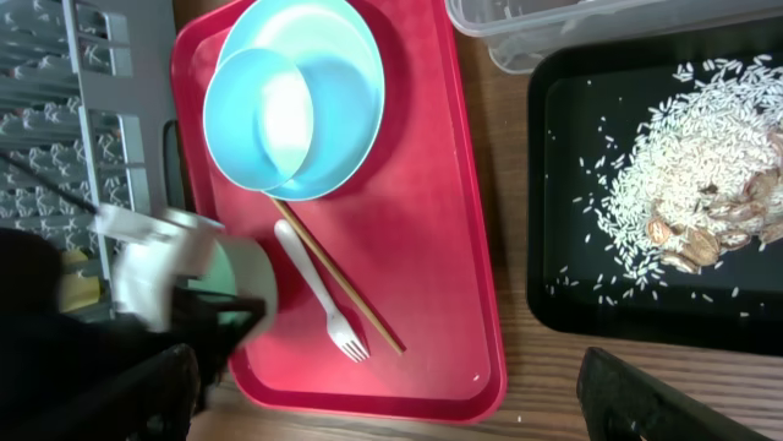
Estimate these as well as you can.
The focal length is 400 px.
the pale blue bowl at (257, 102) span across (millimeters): 99
